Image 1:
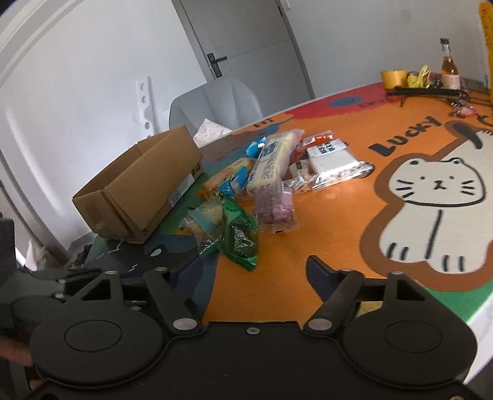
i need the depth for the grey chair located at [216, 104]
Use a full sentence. The camera is separated from the grey chair located at [216, 104] by 1.130 metres.
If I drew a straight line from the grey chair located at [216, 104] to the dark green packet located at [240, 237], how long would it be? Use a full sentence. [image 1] The distance from the grey chair located at [216, 104] to the dark green packet located at [240, 237] is 1.093 metres.
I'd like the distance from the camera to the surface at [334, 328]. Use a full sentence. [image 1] The z-distance from the camera to the surface at [334, 328] is 0.054 metres.
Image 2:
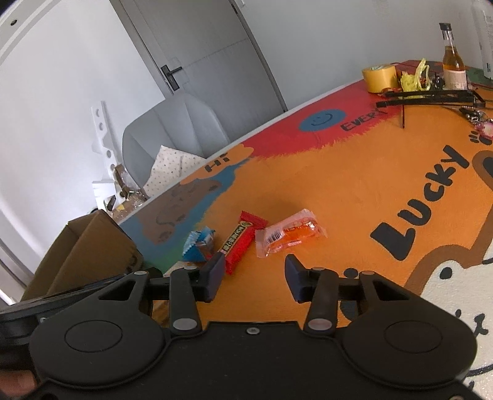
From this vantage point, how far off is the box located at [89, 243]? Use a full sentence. The scene depth at the box located at [89, 243] is 0.225 metres.
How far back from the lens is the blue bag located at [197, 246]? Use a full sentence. Measured from the camera, the blue bag located at [197, 246] is 0.228 metres away.
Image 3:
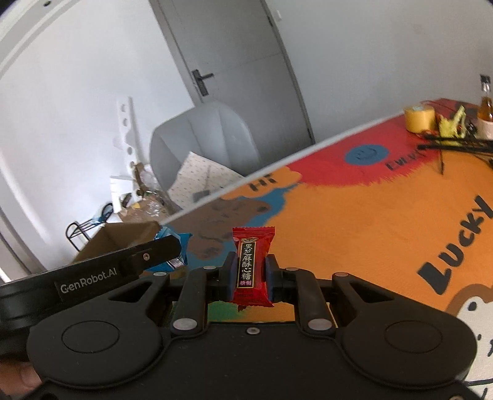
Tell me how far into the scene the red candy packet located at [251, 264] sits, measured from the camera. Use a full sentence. The red candy packet located at [251, 264] lies at roughly 0.123 metres from the camera.
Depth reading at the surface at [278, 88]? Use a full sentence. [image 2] The photo places the surface at [278, 88] at a depth of 1.837 metres.
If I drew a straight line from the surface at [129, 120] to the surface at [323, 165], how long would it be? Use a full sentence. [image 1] The distance of the surface at [129, 120] from the surface at [323, 165] is about 2.050 metres.
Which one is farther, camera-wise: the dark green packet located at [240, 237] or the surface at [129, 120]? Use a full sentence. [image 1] From the camera's viewpoint, the farther of the dark green packet located at [240, 237] and the surface at [129, 120] is the surface at [129, 120].
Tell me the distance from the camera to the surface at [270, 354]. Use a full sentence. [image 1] By my estimate, the surface at [270, 354] is 0.046 metres from the camera.
